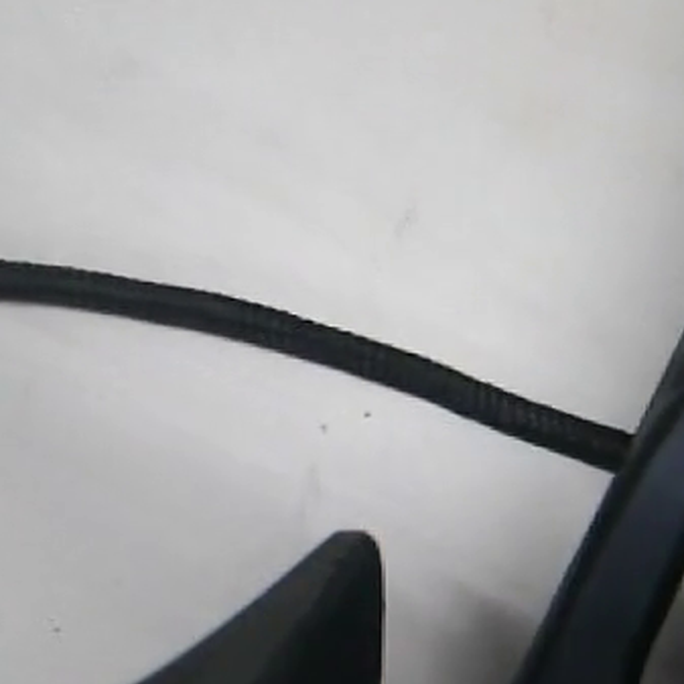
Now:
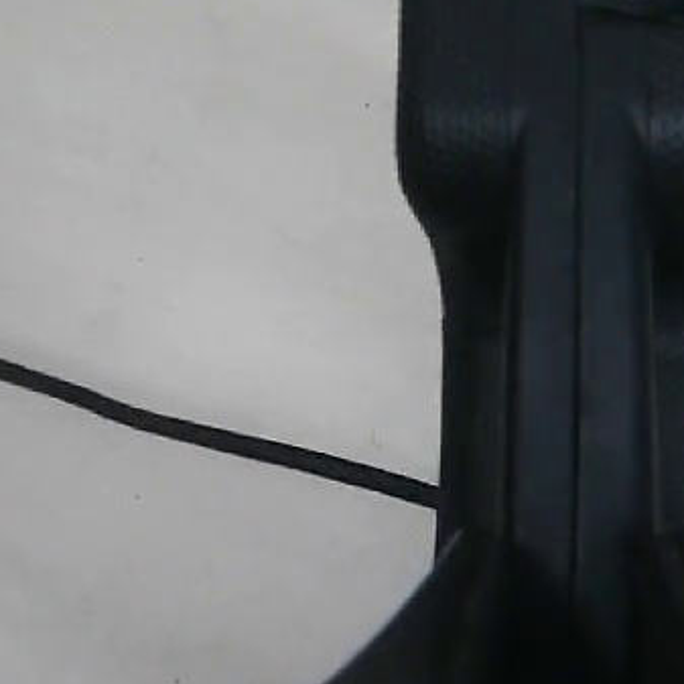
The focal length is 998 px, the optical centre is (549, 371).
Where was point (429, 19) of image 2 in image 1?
moved
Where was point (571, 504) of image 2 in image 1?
moved
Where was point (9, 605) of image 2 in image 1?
out of view
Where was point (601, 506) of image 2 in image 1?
moved
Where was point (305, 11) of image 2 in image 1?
out of view
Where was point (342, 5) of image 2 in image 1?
out of view
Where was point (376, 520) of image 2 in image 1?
out of view
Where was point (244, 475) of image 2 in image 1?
out of view
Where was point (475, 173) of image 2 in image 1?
moved
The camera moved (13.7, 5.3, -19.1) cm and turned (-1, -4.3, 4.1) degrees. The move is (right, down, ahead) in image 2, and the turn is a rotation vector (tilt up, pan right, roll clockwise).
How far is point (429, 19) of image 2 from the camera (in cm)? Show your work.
Match in image 1: it moved, so can't triangulate
Depth ~ 14.3 cm
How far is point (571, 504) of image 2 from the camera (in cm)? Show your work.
Match in image 1: it moved, so can't triangulate
Depth ~ 11.7 cm
